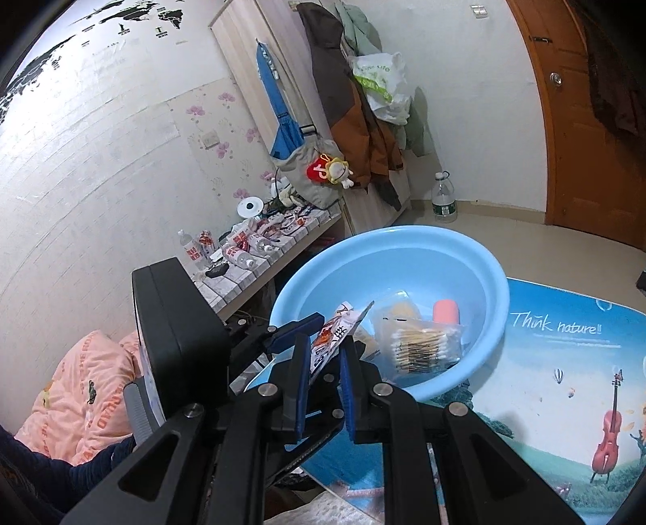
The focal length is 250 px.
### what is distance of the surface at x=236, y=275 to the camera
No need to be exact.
0.91 m

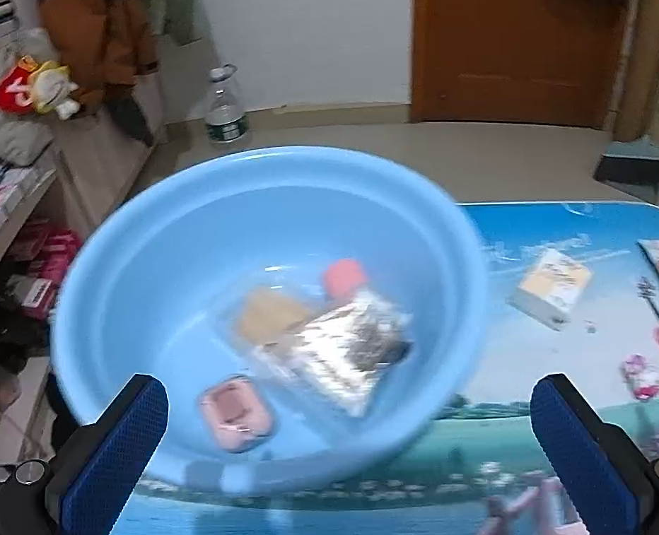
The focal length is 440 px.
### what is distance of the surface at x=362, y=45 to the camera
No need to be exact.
1.43 m

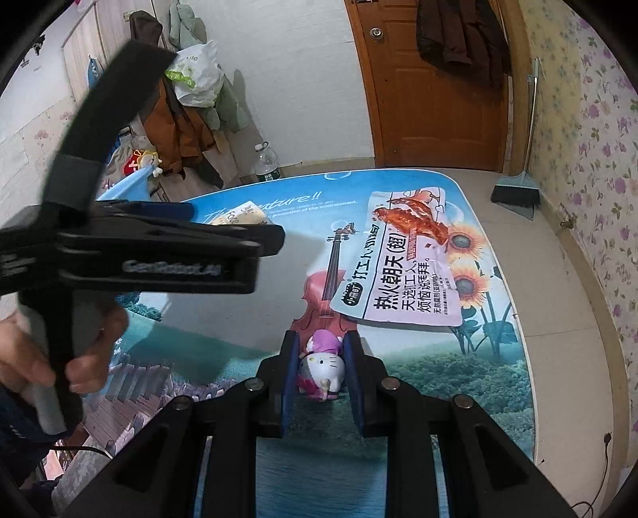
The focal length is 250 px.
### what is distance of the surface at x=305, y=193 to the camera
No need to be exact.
0.27 m

